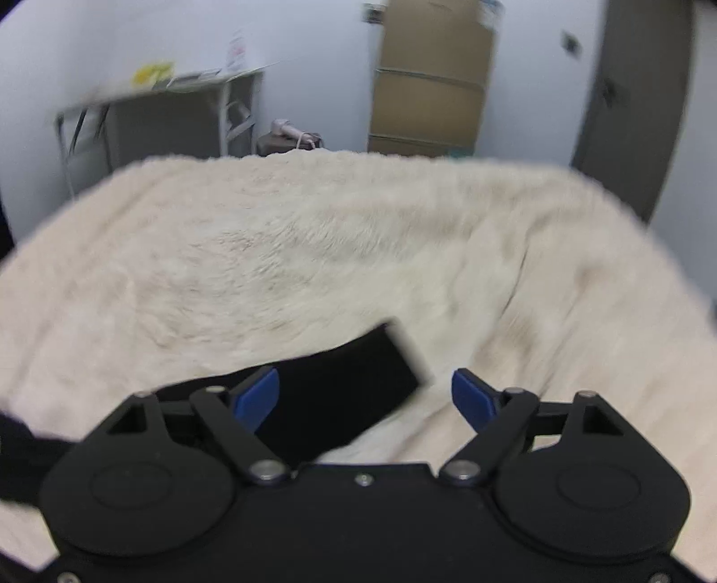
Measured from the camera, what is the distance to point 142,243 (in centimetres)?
42.3

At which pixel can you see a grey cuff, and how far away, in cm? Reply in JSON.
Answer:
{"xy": [340, 390], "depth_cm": 28.5}

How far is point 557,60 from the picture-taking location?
1199 millimetres

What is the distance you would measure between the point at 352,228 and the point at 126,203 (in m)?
0.459

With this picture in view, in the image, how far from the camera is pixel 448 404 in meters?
0.281

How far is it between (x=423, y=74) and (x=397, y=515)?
1266 millimetres

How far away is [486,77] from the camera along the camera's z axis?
95.3 centimetres

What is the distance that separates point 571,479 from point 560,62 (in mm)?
2004

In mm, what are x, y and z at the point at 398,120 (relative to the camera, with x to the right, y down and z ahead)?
(133, -663, 1118)

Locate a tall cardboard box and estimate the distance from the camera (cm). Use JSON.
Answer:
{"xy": [430, 76], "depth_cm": 98.3}

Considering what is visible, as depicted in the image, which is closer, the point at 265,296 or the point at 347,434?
the point at 347,434

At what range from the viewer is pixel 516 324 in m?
0.337

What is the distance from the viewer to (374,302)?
1.210ft

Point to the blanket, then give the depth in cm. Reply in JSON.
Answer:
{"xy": [313, 251], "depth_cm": 42.9}

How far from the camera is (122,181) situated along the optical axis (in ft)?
1.915

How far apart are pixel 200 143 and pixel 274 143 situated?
1.538ft

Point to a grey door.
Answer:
(632, 102)

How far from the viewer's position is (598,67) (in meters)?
1.153

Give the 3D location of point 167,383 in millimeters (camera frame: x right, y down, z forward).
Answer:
(-188, 81, 275)

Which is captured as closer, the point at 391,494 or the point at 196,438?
the point at 391,494

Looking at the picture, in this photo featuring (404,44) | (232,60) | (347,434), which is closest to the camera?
(347,434)
